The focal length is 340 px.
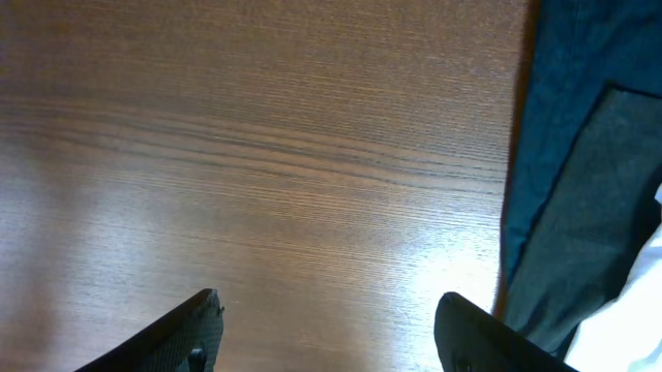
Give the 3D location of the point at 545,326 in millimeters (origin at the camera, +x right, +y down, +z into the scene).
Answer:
(176, 114, 269)

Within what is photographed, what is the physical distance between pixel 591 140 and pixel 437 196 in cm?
11.3

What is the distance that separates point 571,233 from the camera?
0.256m

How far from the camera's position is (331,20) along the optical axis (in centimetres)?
22.8

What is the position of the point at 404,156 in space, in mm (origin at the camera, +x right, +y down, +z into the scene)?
(59, -22, 257)

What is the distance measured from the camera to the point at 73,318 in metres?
0.334

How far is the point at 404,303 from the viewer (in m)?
0.302

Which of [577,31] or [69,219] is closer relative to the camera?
[577,31]

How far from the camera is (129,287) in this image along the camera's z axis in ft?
1.038

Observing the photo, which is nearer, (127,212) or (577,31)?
(577,31)

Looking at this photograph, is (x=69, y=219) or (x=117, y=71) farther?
(x=69, y=219)

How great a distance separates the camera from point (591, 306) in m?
0.259

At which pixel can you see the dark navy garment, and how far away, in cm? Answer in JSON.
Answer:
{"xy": [564, 93], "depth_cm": 22.8}

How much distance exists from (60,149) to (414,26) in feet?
0.958

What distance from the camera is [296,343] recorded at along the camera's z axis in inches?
12.87

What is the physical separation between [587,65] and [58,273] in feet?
1.538

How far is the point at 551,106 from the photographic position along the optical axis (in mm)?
231

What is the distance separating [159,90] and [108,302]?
21.8 cm
